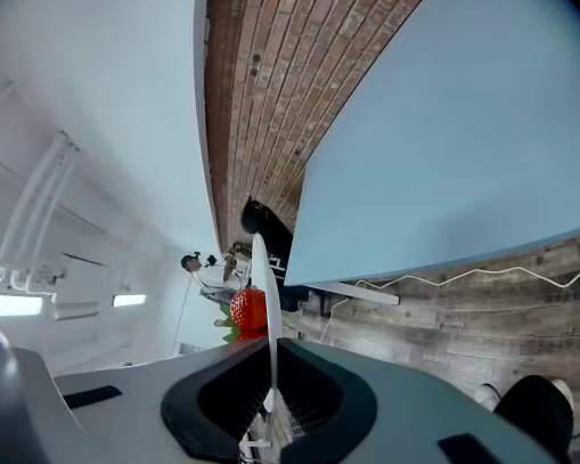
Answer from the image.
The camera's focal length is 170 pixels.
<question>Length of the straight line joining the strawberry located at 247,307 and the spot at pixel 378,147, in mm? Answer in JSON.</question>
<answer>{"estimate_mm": 468}</answer>
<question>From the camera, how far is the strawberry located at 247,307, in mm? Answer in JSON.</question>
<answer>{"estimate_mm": 109}</answer>
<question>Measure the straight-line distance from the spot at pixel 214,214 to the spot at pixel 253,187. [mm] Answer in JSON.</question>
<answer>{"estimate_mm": 720}</answer>
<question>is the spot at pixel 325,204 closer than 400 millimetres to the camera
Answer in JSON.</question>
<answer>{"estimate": false}</answer>
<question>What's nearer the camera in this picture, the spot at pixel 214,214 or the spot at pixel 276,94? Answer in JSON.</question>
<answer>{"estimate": "spot at pixel 276,94"}</answer>
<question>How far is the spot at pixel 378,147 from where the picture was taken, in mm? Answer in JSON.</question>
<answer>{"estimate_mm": 398}</answer>
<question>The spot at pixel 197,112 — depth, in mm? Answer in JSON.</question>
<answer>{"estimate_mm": 732}</answer>
